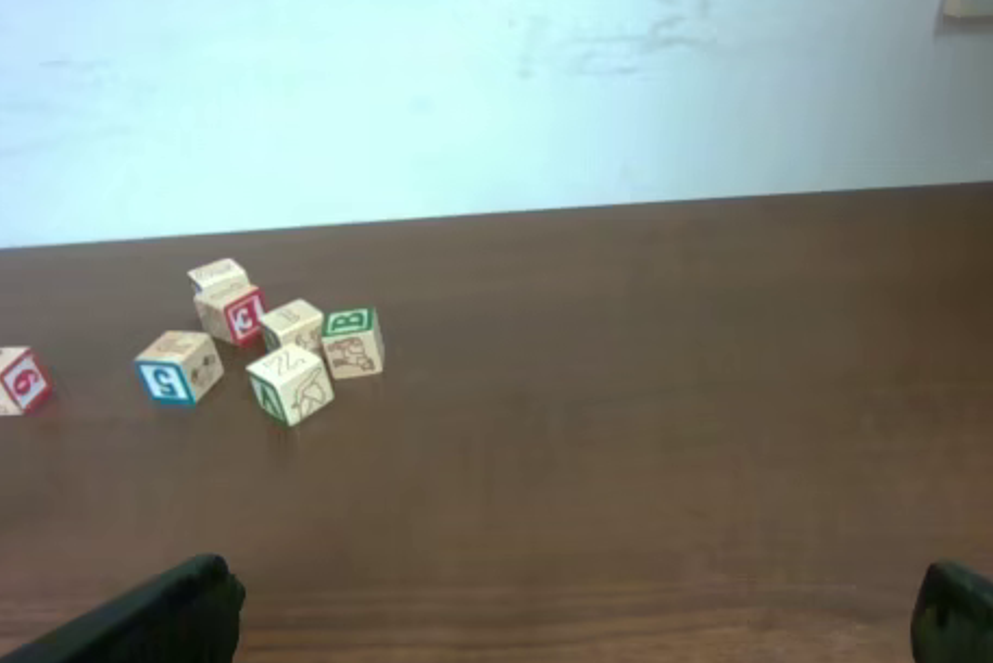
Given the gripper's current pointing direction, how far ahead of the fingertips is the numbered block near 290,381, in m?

0.264m

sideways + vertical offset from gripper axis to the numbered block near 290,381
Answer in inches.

left 6.1in and down 4.3in

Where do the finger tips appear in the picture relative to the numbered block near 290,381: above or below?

below

